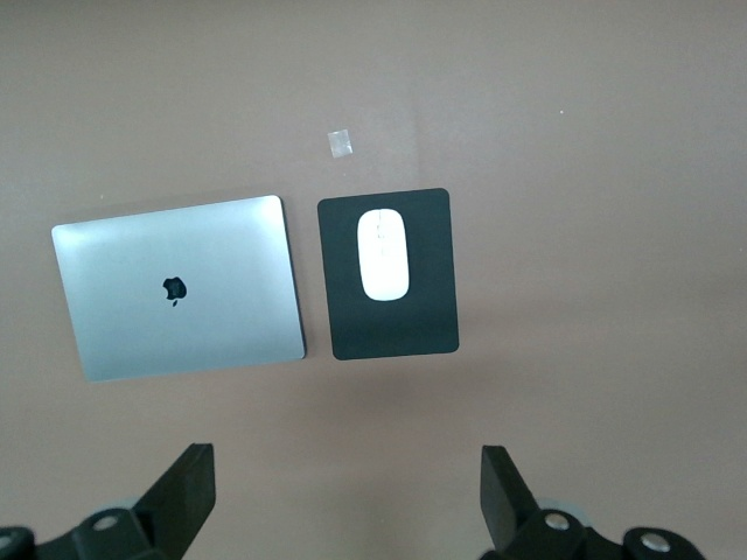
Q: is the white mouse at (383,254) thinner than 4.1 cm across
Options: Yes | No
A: No
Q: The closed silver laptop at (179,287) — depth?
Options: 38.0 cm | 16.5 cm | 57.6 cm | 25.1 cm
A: 57.6 cm
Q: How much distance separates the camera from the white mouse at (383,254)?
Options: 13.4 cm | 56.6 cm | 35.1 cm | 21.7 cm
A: 56.6 cm
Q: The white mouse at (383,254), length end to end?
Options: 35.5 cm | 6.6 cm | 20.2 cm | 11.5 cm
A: 11.5 cm
